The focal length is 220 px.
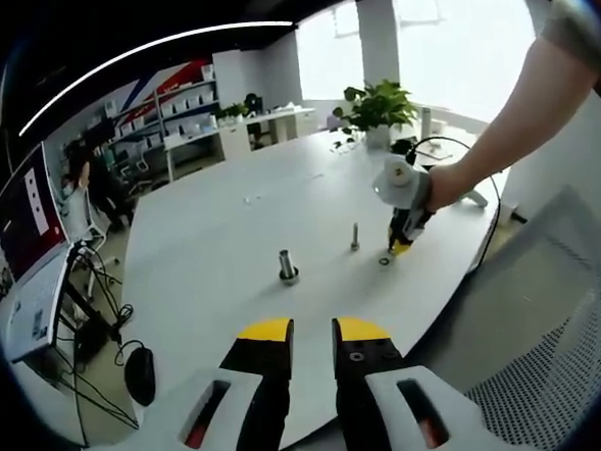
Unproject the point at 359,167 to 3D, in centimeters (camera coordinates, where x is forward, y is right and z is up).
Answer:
(78.5, 22.5, 22.1)

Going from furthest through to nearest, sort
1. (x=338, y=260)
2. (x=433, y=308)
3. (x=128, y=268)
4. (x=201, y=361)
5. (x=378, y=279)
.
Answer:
(x=128, y=268) → (x=338, y=260) → (x=378, y=279) → (x=433, y=308) → (x=201, y=361)

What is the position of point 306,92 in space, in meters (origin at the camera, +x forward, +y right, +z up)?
(3.890, 0.105, 2.768)

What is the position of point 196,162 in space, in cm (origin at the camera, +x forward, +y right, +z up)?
(425.7, -231.6, 137.8)

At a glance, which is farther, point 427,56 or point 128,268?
point 427,56

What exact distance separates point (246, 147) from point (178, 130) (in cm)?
292.1

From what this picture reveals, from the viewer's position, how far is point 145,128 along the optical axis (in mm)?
3901

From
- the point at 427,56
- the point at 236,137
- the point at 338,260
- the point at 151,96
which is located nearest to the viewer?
the point at 338,260

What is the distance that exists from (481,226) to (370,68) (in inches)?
108.37

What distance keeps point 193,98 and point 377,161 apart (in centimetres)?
521.2

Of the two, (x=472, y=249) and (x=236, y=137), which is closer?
(x=472, y=249)

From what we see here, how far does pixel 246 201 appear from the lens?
26.49 inches

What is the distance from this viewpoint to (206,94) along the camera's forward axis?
4.241 metres

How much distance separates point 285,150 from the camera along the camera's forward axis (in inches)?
43.44

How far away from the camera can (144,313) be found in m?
0.342

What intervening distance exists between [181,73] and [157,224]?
568.4 cm

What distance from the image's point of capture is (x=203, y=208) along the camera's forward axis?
68.0 centimetres

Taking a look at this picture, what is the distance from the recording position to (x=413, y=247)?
40.9 centimetres

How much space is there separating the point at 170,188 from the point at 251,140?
352.3cm

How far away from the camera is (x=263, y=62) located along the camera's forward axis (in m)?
4.558

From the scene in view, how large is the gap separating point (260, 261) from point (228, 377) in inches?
15.30

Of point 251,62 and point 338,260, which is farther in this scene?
point 251,62

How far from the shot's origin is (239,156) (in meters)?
1.145
